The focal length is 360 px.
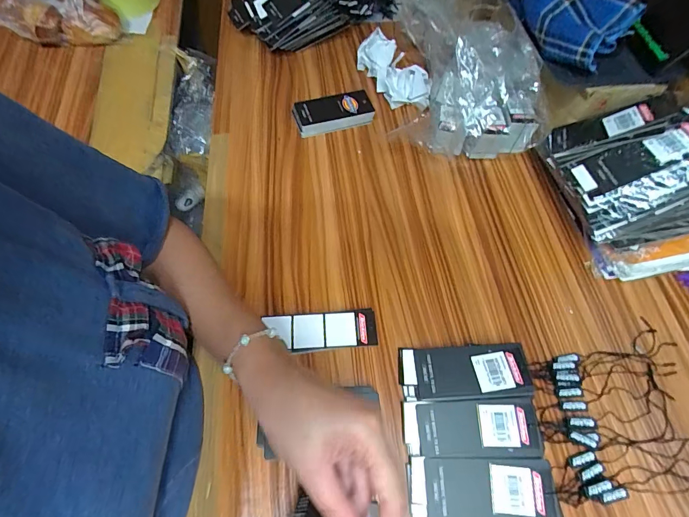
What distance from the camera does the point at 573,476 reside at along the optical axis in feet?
1.075

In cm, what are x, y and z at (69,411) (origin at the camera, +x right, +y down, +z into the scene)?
(-13.8, 7.7, 18.2)

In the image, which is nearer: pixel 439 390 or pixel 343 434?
pixel 343 434

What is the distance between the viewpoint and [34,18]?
0.534m

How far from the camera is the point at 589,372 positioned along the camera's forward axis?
37.4 cm

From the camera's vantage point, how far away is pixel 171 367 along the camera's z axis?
9.46 inches

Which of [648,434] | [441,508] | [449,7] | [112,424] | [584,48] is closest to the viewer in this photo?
[112,424]

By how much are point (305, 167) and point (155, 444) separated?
358mm

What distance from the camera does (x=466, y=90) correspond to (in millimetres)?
359

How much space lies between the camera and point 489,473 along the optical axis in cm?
31.8

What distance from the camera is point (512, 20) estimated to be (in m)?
0.357

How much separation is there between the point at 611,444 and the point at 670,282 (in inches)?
8.51

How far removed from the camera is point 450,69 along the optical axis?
477 millimetres

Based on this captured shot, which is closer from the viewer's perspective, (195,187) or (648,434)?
(648,434)

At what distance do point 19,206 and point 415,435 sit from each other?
1.100 ft

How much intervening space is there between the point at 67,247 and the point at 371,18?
65.8cm

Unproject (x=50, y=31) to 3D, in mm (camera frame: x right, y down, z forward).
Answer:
(-442, -341, 543)

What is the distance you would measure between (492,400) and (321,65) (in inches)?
22.11

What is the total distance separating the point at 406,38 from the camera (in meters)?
0.579

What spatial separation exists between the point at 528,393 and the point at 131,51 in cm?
72.0

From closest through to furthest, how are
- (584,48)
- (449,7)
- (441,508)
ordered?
(441,508) → (584,48) → (449,7)

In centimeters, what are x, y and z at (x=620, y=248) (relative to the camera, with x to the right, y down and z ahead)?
(32.4, -1.1, 42.5)

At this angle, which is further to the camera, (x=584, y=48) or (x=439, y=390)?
(x=584, y=48)
